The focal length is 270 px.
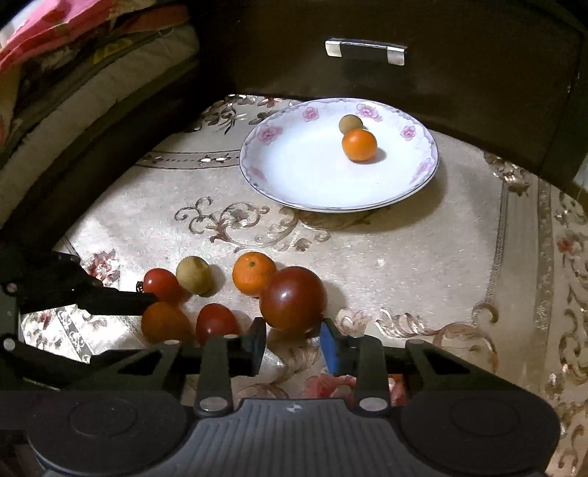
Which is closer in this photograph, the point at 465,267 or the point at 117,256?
the point at 465,267

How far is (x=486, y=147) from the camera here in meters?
0.232

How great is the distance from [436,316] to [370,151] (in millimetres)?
154

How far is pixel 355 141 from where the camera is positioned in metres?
0.227

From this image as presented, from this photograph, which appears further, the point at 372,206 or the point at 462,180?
the point at 462,180

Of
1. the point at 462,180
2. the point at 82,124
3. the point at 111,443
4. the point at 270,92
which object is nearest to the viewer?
the point at 111,443

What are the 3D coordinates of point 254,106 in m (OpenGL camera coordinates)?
(-0.060, 0.218, -0.345)

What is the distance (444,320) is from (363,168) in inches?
5.95

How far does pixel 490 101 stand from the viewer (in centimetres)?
19.1

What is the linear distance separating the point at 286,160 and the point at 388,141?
0.350 feet

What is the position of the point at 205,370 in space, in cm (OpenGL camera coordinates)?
(-2.6, -3.2, -7.0)

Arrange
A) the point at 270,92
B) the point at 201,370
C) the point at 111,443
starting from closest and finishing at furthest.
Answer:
the point at 111,443 → the point at 201,370 → the point at 270,92

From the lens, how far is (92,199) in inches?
11.30

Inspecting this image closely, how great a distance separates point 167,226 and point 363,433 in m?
0.248

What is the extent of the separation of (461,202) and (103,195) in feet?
1.360

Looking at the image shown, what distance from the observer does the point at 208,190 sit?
262mm

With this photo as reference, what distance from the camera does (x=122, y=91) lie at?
267 millimetres

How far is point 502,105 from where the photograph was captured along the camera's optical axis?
18.4 cm

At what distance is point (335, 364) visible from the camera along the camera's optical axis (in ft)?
0.311

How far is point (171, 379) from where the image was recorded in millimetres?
68

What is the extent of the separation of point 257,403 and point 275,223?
7.10 inches

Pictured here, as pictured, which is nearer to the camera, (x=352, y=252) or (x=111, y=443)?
(x=111, y=443)

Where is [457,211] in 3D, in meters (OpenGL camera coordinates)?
(0.138, 0.040, -0.202)
